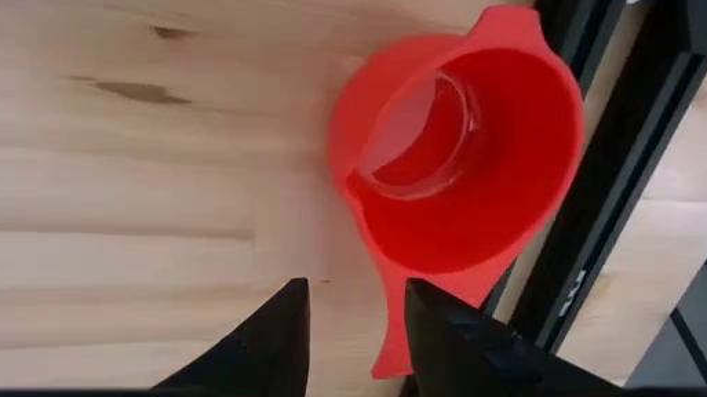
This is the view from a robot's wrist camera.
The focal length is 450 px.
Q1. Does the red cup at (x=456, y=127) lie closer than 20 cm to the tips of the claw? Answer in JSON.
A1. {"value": true}

